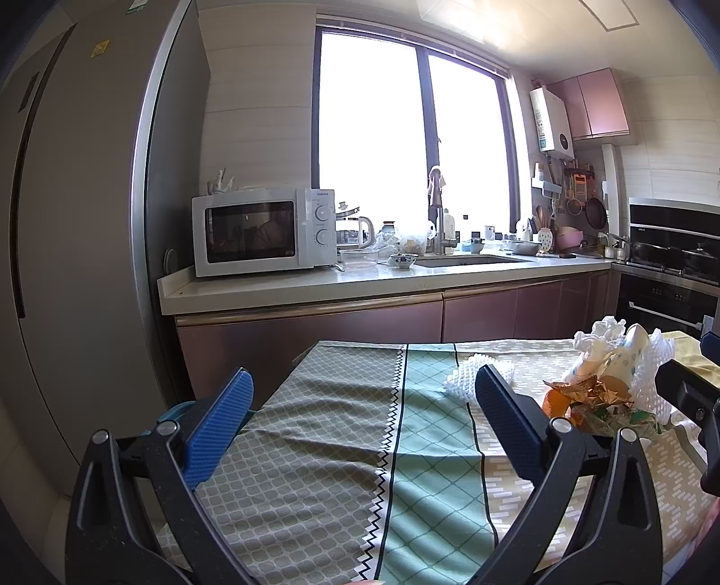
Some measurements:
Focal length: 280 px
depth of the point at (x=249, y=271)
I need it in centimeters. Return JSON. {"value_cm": 77.7}
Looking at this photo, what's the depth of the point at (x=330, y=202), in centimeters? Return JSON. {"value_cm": 83.3}
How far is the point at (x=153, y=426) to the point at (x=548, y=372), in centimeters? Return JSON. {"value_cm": 85.2}
